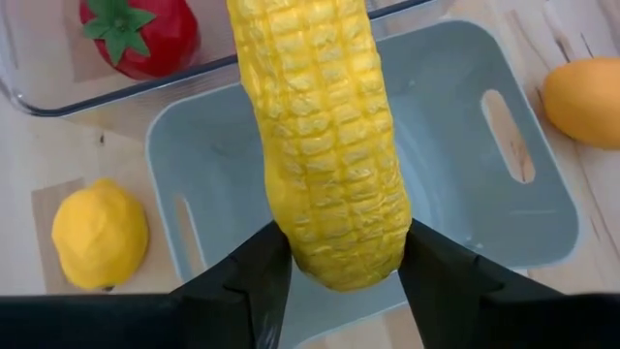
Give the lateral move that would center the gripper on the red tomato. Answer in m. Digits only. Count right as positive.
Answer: -0.099
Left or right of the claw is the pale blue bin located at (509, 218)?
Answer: right
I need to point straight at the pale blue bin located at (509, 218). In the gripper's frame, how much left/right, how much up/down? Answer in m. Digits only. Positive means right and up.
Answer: 0.110, -0.035
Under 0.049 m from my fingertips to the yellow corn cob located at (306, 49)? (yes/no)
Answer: no
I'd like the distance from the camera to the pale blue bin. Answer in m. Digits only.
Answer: 0.192
